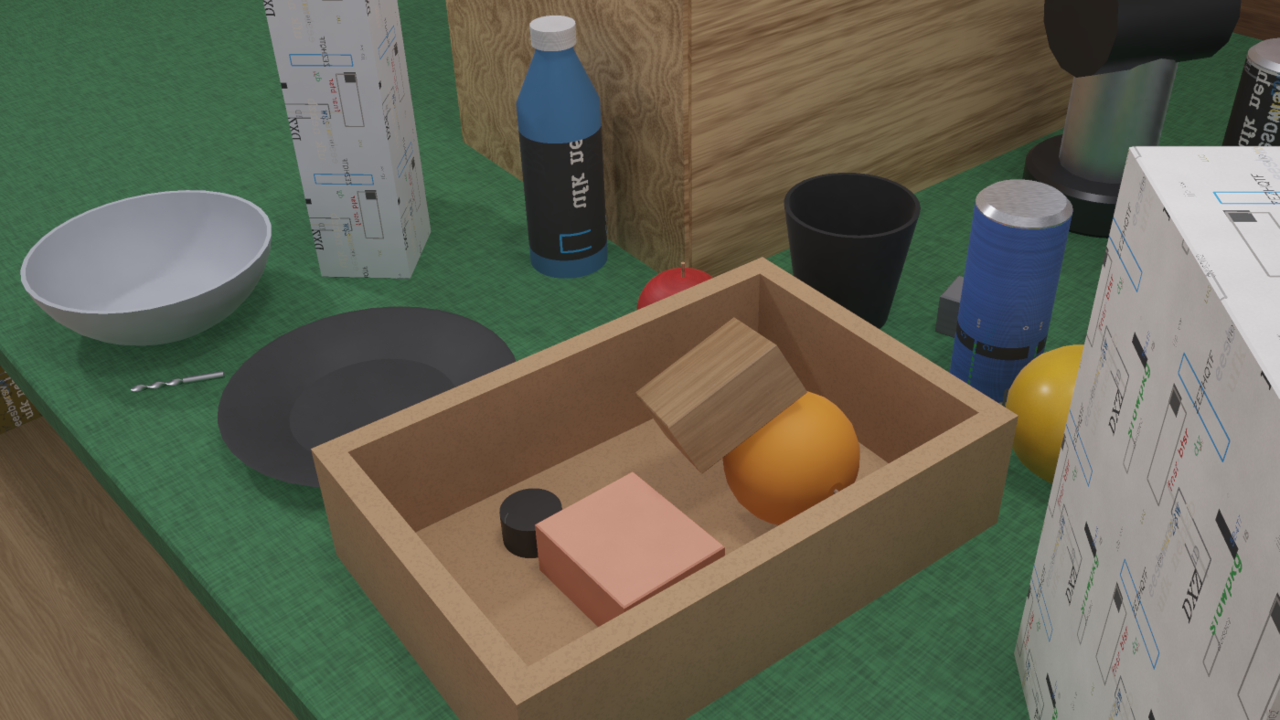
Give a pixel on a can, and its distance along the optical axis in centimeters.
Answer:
(1008, 282), 69.3 centimeters

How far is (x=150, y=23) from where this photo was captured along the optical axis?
4.371 ft

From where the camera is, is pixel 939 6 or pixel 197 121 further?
pixel 197 121

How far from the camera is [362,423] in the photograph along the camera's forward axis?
749 mm

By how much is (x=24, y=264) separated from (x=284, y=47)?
0.750 feet

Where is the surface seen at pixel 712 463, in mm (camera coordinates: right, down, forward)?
(37, 53, 620)

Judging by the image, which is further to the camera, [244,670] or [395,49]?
[244,670]

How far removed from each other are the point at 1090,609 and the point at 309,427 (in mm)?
468

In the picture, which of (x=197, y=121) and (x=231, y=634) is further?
(x=197, y=121)

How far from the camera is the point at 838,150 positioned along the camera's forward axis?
894 millimetres

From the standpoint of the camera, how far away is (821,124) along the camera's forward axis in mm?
869

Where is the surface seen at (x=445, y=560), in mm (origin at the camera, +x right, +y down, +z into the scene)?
(-104, 107, 654)

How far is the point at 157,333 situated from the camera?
0.789 meters

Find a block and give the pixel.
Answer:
(720, 393)

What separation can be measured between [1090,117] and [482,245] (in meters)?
0.457

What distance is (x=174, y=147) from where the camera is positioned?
1079mm

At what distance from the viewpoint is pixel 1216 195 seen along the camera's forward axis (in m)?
0.405

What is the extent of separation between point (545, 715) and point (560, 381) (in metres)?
0.226

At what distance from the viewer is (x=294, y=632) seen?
24.38 inches
